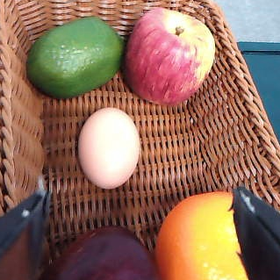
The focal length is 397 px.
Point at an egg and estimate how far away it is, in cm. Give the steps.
Position in the image: (109, 148)
Edge pixels: (109, 107), (109, 189)
Size in pixels = 189 - 107 = 82 px
Real size ~ 5.8 cm
Depth = focal length * real size / size in pixels = 397 * 5.8 / 82 = 28.1 cm
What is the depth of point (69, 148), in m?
0.30
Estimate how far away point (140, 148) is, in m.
0.32
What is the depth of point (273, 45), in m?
0.44
